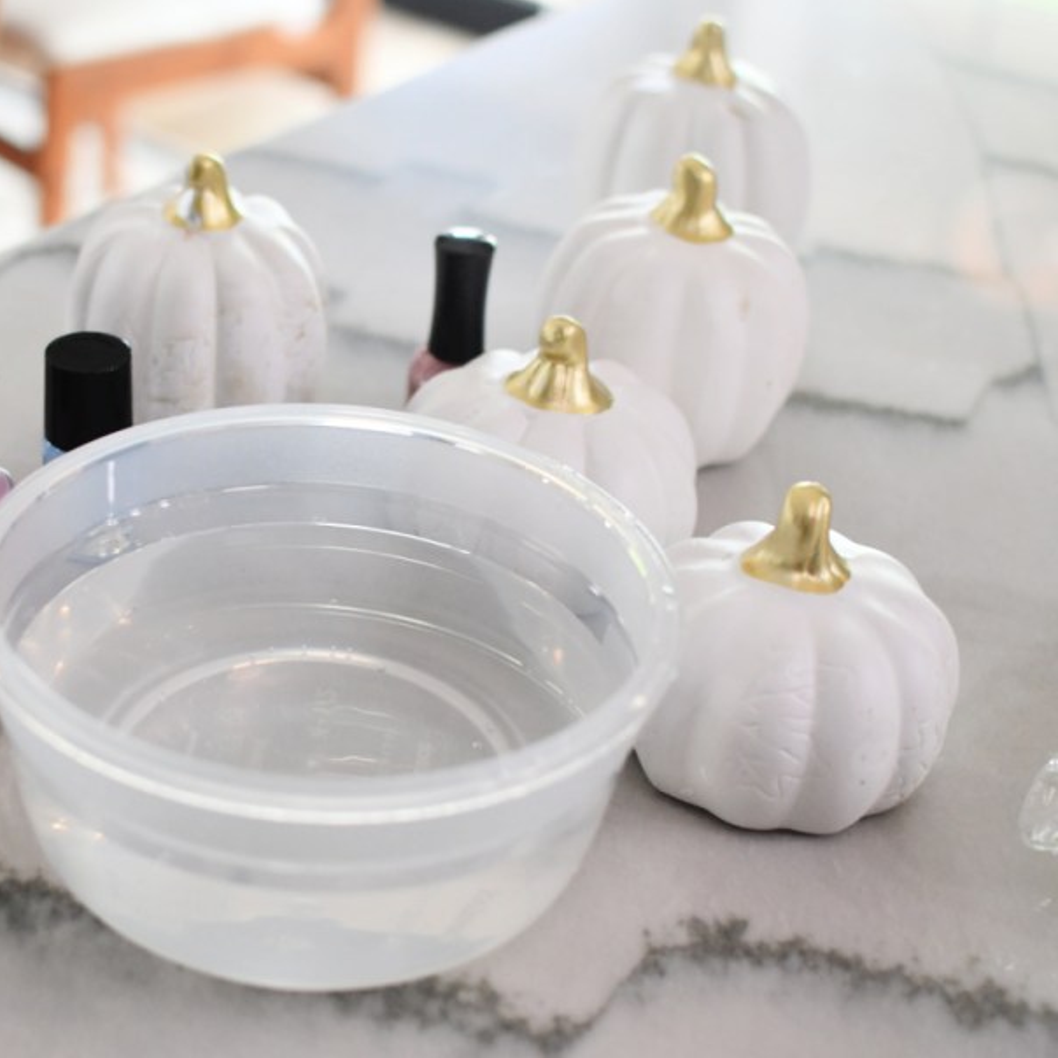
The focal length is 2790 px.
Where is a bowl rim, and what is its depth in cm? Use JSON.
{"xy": [316, 792], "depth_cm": 61.4}
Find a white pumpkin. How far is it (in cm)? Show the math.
Location: (801, 675)
Edges: (783, 825), (822, 489)
Size in pixels = √((822 − 783)² + (825 − 489)²) = 338 px
Real size ≈ 8.5 cm
Distance = focal length × real size / size in pixels = 2790 × 8.5 / 338 = 70.2 cm
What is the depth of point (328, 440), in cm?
74.1
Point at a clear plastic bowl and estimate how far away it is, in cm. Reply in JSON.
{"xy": [317, 685], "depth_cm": 72.7}
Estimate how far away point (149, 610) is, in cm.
73.2
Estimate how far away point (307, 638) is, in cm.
74.0
